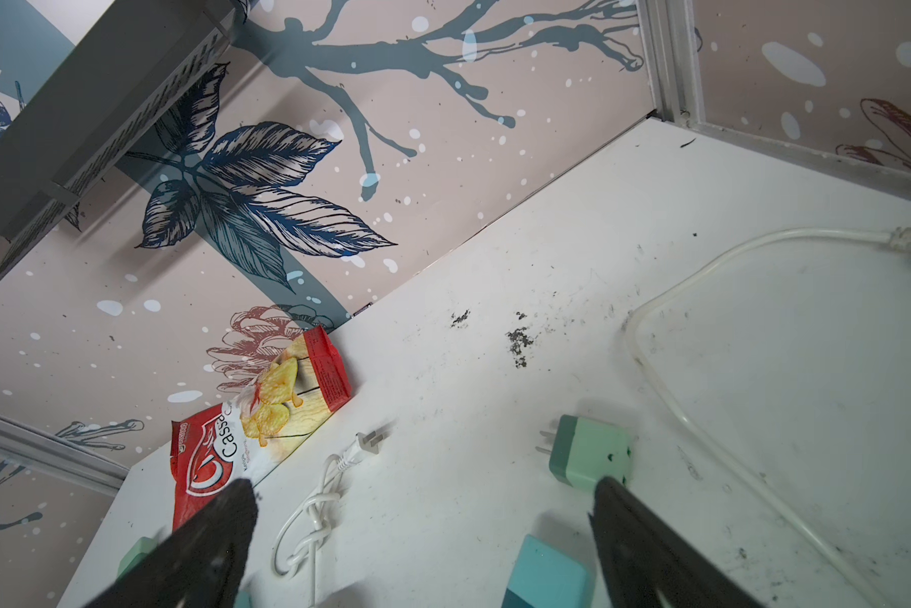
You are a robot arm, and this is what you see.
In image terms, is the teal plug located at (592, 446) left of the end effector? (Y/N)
N

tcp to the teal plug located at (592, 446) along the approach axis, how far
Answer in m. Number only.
0.101

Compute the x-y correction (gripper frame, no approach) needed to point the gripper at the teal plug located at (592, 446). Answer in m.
right 0.116, down 0.100

